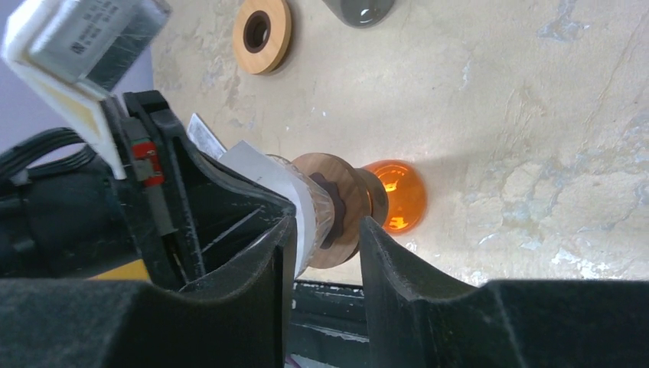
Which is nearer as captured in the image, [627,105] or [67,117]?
[67,117]

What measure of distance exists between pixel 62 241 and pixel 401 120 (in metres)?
0.331

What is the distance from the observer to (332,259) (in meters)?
0.278

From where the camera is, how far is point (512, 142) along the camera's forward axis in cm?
31.7

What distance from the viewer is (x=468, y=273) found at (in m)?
0.348

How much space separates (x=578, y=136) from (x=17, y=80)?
2.828 ft

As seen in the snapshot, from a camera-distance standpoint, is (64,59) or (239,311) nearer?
(239,311)

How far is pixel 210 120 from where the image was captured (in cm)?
61.7

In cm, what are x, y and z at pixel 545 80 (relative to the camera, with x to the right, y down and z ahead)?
(19.5, -9.8, 29.8)

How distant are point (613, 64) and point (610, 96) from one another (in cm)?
2.6

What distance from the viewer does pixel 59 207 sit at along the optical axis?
0.136 metres

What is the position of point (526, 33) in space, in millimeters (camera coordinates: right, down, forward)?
(182, -145, 305)

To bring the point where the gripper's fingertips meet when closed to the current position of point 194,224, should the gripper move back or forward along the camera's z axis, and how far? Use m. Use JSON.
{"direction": "forward", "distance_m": 0.030}

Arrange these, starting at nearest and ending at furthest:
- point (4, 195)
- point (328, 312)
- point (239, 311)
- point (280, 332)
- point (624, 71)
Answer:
point (239, 311) → point (280, 332) → point (4, 195) → point (624, 71) → point (328, 312)

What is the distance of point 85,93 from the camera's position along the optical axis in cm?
11.3

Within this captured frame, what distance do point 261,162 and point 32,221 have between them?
0.390 ft

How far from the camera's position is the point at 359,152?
424 millimetres

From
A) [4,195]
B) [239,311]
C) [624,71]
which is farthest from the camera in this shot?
[624,71]

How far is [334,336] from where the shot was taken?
1.487ft

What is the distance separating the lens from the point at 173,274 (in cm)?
16.7

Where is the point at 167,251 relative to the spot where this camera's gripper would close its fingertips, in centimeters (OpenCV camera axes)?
(-8.1, 1.6, 1.8)

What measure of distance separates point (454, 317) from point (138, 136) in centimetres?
13.4

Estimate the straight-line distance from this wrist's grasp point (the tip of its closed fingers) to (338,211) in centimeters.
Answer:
11.9

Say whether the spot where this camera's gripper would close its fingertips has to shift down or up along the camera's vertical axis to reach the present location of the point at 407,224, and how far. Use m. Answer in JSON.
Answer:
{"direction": "down", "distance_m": 0.023}

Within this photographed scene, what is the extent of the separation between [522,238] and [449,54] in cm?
20.0

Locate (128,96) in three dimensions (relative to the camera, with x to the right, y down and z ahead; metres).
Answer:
(-0.098, -0.045, 0.159)

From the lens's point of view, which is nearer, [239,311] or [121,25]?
[239,311]
